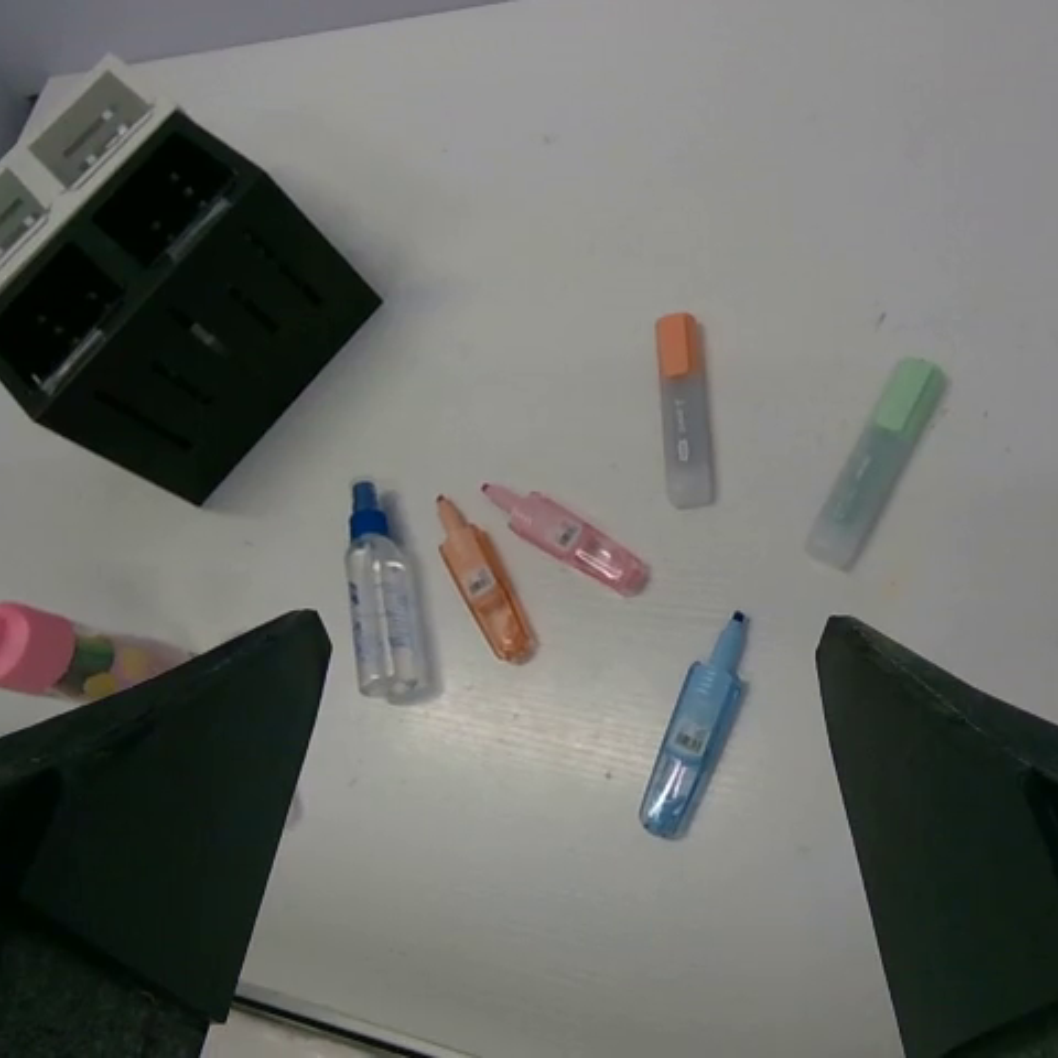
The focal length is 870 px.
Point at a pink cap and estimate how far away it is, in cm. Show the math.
Position in the image: (16, 649)
Edges: (7, 686), (26, 607)
Apparent span = √((26 − 7)² + (686 − 607)²) = 81 px
Physical span ≈ 3.9 cm
Depth = focal length × physical span ÷ apparent span = 870 × 3.9 ÷ 81 = 41.9 cm
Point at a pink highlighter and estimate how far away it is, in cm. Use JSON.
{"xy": [545, 523], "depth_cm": 47.8}
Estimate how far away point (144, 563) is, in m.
0.57
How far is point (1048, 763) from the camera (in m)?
0.08
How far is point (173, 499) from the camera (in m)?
0.59
